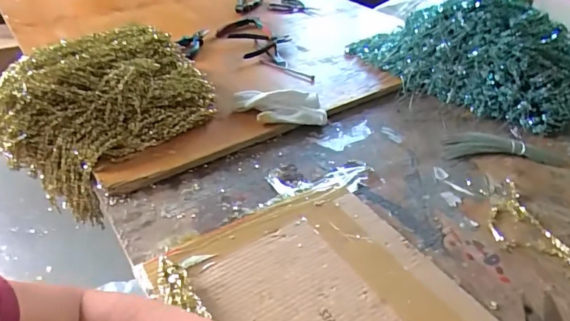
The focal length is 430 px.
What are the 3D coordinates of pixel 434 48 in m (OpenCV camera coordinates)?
(0.285, -0.213, 0.808)

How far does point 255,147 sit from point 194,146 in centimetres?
9.8

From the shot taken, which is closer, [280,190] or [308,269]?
[308,269]

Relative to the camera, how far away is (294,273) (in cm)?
49.2

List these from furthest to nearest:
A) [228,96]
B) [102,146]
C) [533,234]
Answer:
1. [228,96]
2. [102,146]
3. [533,234]

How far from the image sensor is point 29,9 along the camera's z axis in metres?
1.16

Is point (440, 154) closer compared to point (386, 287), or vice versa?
point (386, 287)

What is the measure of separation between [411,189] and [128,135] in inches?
17.02

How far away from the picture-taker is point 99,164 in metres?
0.60

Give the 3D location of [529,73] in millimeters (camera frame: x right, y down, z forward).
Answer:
(433, -155, 751)

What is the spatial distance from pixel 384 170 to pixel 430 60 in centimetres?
29.6

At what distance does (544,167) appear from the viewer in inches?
26.19

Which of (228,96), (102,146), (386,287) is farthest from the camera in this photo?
(228,96)

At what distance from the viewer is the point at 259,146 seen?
698 mm

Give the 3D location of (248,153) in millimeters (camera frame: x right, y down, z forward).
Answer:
(-58, -11, 680)

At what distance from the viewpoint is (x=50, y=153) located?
2.034 ft

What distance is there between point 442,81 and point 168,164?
53.6 cm

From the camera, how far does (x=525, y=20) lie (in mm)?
774

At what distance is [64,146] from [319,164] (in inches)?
14.89

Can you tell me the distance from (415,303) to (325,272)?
104 millimetres

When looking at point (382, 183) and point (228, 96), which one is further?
point (228, 96)

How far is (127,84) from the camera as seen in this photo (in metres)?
0.65

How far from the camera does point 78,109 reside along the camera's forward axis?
62.7 centimetres
